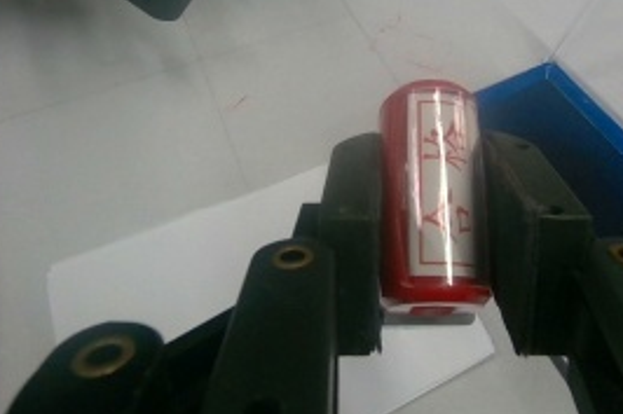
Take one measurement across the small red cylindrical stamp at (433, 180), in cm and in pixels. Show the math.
Real size: about 4.6 cm
Opposite edges: (432, 80), (435, 314)
Size in pixels = sqrt((435 - 432)^2 + (314 - 80)^2) = 234 px
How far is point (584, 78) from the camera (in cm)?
27.5
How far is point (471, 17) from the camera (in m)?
0.305
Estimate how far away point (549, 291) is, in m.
0.075
